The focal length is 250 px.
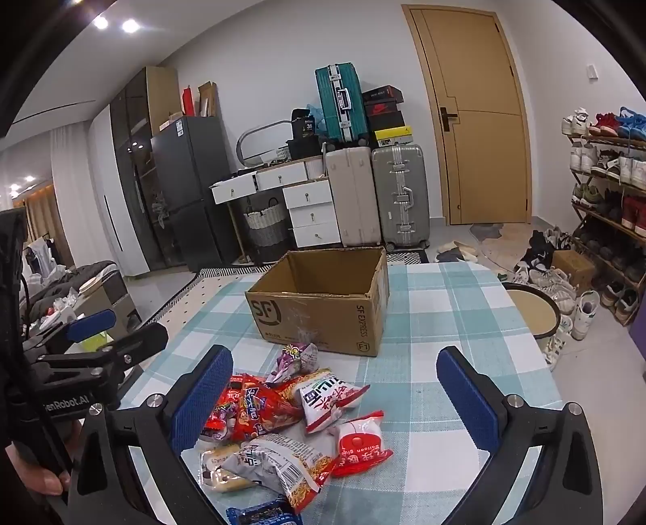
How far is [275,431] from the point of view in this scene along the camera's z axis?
0.820 feet

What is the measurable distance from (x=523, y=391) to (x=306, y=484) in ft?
0.88

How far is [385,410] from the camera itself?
10.19 inches

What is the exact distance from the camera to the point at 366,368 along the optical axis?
32.6cm

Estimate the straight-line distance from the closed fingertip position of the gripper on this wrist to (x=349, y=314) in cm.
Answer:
18.5

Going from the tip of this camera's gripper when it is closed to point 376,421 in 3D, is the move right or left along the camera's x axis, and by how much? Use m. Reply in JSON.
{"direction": "right", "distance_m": 0.044}

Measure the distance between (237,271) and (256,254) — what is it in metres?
0.23

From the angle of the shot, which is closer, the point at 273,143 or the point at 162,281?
the point at 273,143

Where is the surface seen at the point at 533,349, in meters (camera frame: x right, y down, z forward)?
(0.294, 0.102, 0.267)

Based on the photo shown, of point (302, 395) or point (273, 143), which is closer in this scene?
point (302, 395)

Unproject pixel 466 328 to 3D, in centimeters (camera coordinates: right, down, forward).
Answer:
(21.0, 7.7, 34.9)

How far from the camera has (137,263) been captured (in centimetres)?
247.0

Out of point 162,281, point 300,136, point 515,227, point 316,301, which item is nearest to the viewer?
point 316,301

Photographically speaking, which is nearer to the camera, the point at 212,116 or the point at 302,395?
the point at 302,395

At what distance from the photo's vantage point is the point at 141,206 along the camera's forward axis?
6.729 feet

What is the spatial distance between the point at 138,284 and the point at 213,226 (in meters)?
1.59

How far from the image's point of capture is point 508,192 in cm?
174.6

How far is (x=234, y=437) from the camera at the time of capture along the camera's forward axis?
0.22 meters

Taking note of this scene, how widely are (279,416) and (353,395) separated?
8.4 centimetres

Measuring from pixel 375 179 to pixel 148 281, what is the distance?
2.75 meters

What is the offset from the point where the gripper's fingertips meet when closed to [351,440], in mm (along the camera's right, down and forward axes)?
(16, 125, 81)

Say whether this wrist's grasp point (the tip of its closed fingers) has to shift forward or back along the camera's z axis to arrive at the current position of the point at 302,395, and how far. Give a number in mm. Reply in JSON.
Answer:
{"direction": "forward", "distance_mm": 118}

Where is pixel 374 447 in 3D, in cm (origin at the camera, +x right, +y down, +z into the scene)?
(3.9, 16.2, 19.9)

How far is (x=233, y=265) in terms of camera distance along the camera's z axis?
2087mm

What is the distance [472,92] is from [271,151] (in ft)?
6.08

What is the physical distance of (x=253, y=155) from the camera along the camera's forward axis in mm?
2010

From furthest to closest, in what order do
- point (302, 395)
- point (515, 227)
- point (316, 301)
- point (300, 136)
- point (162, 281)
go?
point (162, 281) > point (515, 227) > point (300, 136) > point (316, 301) > point (302, 395)
